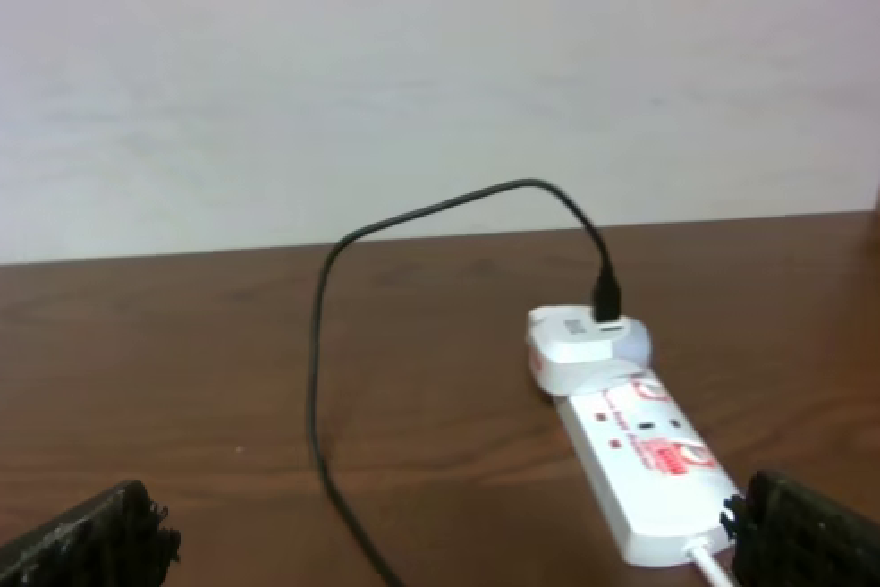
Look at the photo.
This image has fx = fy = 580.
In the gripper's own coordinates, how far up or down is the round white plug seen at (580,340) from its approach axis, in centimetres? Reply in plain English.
The up/down move of the end effector in its own frame that lines it up with the round white plug seen at (580,340) is 7.9 centimeters down.
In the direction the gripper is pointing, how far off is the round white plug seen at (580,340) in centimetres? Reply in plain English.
22.8 centimeters forward.
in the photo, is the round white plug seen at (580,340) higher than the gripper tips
Yes.
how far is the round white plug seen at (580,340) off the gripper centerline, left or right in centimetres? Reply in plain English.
For the round white plug seen at (580,340): 8.1 centimeters to the right.
